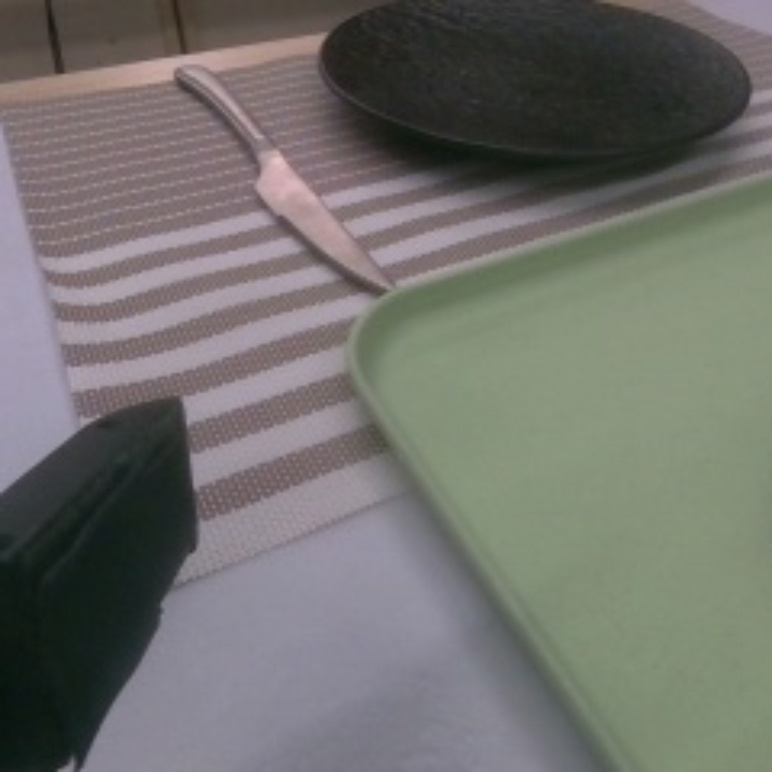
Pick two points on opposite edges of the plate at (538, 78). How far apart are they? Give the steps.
True size ≈ 19.6 cm
Opposite edges: (326, 80), (747, 80)
Size in the image = 747 - 326 = 421 px
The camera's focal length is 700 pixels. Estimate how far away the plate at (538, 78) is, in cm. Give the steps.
Distance = focal length * true size / size in the image = 700 * 19.6 / 421 = 32.6 cm
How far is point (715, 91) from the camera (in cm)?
32.4
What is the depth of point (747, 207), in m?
0.275
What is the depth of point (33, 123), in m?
0.325
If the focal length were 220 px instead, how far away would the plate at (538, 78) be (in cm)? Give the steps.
Distance = focal length * true size / size in the image = 220 * 19.6 / 421 = 10.2 cm
